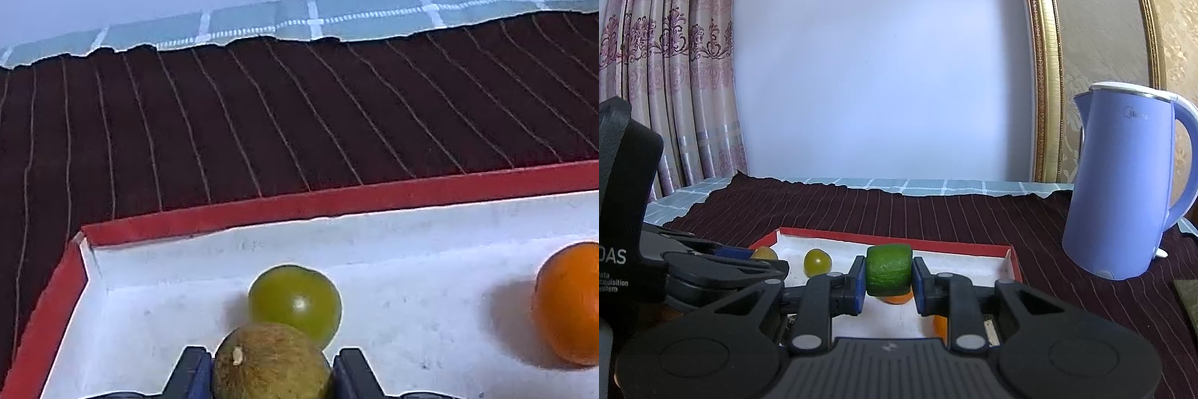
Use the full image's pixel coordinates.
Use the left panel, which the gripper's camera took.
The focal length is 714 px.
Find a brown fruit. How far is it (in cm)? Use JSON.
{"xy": [273, 388], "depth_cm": 13.1}
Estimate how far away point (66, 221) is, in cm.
34.9
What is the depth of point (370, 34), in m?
0.494
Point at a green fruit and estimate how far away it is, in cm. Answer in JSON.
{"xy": [295, 303], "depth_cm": 23.9}
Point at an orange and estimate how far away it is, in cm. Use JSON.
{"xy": [593, 303], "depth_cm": 21.1}
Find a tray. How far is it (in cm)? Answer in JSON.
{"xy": [431, 194], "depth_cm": 27.4}
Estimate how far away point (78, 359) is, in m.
0.256
